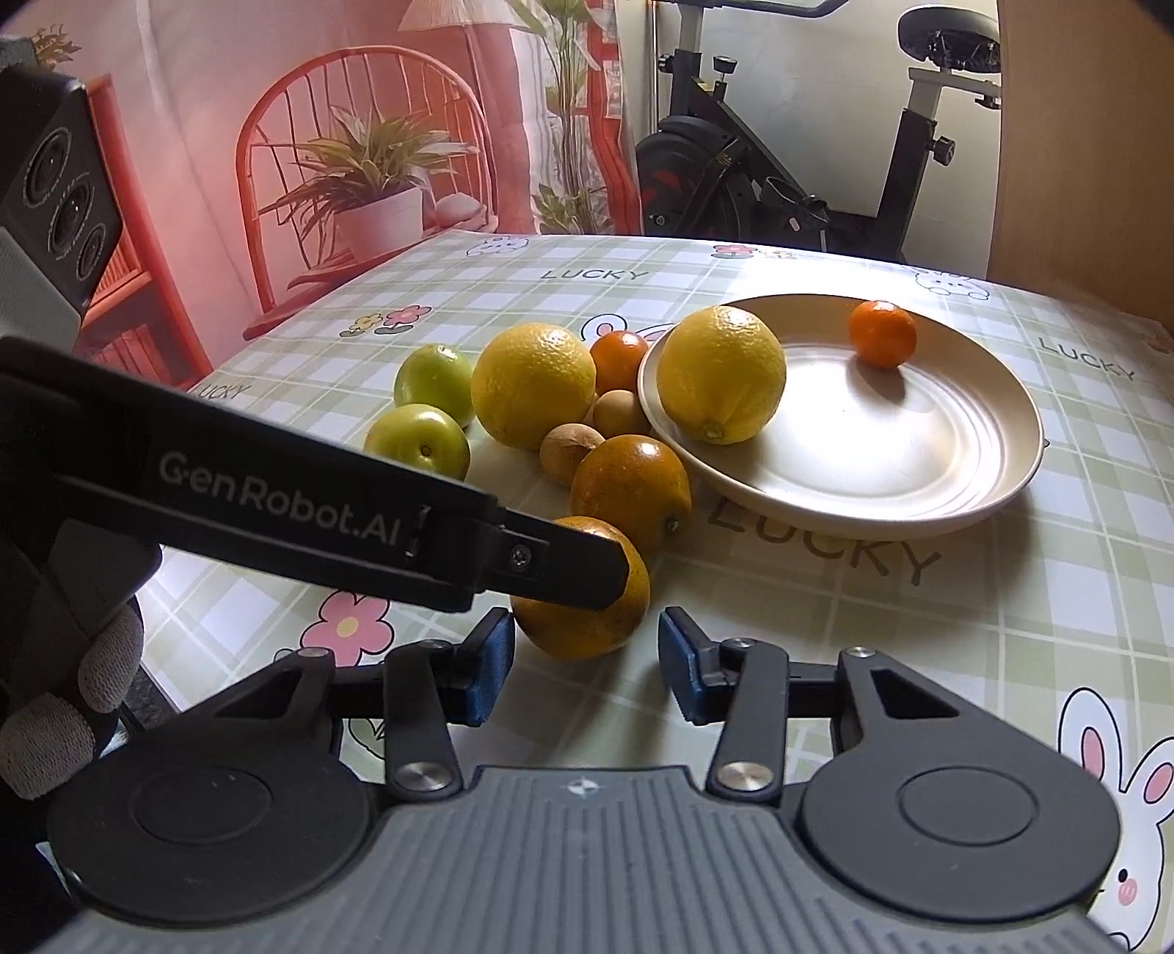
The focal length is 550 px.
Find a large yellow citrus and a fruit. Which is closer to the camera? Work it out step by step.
Large yellow citrus: at (536, 372), depth ~ 22.3 cm
Fruit: at (723, 365), depth ~ 20.0 cm
Depths: 20.0 < 22.3
Closer: fruit
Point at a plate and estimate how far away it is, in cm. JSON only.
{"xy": [915, 452], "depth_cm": 20.8}
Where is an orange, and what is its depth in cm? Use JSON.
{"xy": [882, 332], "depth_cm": 24.3}
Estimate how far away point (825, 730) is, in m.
0.134
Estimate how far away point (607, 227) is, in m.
1.117
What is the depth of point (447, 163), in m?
0.705
